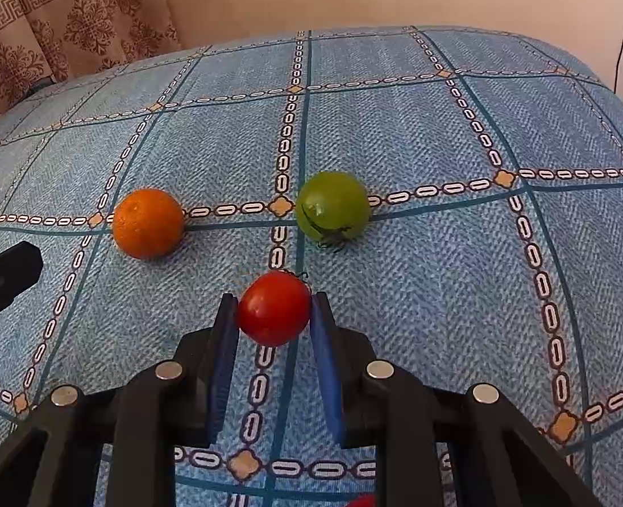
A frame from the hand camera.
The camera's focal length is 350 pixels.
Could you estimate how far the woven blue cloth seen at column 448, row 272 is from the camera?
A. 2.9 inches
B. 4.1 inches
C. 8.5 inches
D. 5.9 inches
D
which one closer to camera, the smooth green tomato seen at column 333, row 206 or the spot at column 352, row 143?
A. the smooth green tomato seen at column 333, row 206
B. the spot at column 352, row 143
A
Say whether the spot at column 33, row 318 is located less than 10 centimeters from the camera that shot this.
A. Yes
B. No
B
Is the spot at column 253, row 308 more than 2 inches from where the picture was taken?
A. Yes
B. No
A
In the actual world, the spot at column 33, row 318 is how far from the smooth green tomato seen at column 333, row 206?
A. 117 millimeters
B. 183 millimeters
B
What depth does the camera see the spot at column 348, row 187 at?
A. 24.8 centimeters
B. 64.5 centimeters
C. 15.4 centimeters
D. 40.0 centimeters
C
